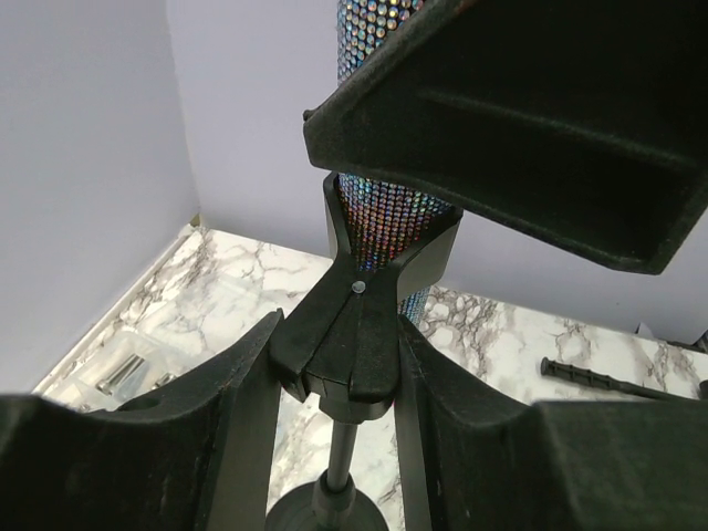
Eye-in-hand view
| farther from camera (pixel x=436, y=356 vs pixel x=657, y=91) | pixel x=436, y=356 |
| depth reading for pixel x=467, y=61 | 8.0 centimeters |
| 3D distance between pixel x=436, y=356 and pixel x=113, y=178 | 48.7 centimeters |
| camera depth of pixel x=215, y=324 | 50.6 centimeters |
| depth of pixel x=459, y=96 | 8.3 centimeters |
| pixel x=113, y=178 depth from viewpoint | 47.6 centimeters |
| depth of pixel x=518, y=375 | 49.4 centimeters |
